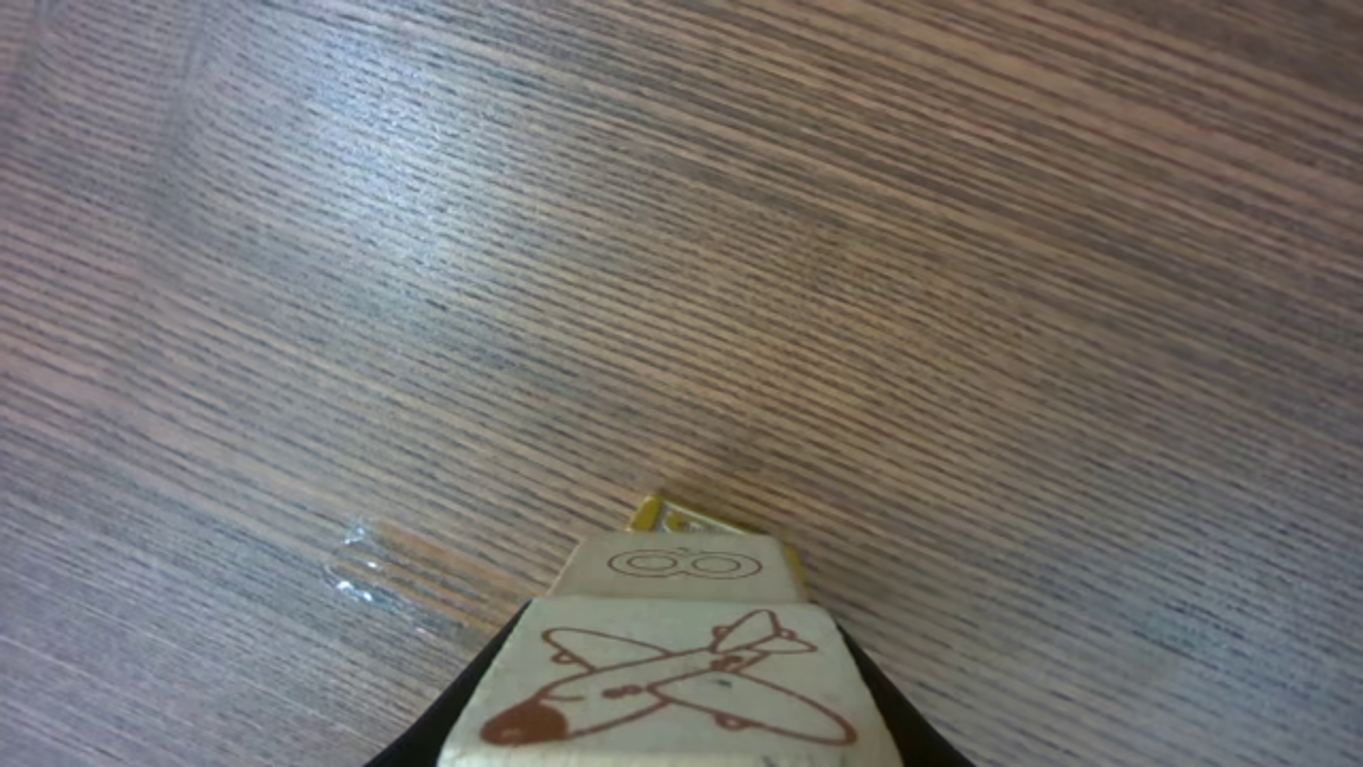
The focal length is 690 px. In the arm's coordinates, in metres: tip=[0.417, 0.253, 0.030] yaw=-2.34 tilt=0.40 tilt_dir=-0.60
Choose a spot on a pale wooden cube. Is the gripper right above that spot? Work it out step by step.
Pale wooden cube: at (627, 680)
Where the gripper would land: (690, 554)
Gap right in the image: about -0.001 m
Gap up in the image: about 0.010 m (measured in the arm's xy plane; from this camera angle, the point appears below the landing spot)
Image right, in the arm's axes = (cos(yaw), sin(yaw)) = (cos(-2.34), sin(-2.34)) = (-0.696, -0.718)
Image up, in the arm's axes = (-sin(yaw), cos(yaw)) = (0.718, -0.696)
Move = gap right * image right + gap up * image up = -0.001 * (-0.696, -0.718) + 0.010 * (0.718, -0.696) = (0.008, -0.006) m
Target = tip + move = (0.417, 0.253) + (0.008, -0.006) = (0.425, 0.247) m
Length of the move = sqrt(0.008^2 + (-0.006)^2) = 0.010 m
Lined up (within 0.02 m)? 0.010 < 0.02, so yes
